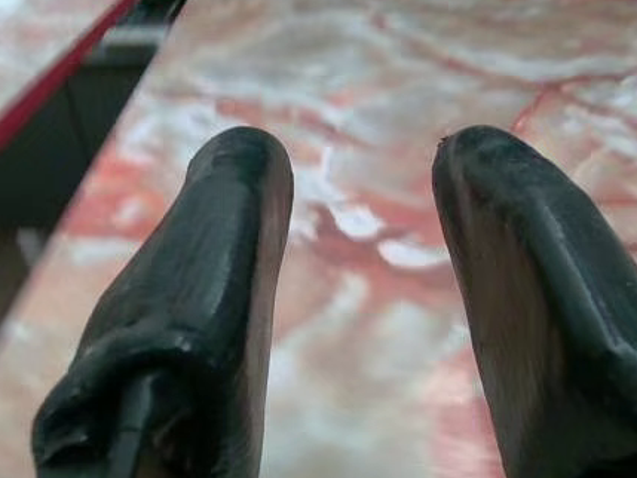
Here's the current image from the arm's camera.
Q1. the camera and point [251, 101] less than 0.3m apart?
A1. no

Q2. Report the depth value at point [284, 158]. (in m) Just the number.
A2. 0.102

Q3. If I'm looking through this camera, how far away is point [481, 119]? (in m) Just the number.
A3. 0.395

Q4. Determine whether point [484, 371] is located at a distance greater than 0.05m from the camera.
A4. yes

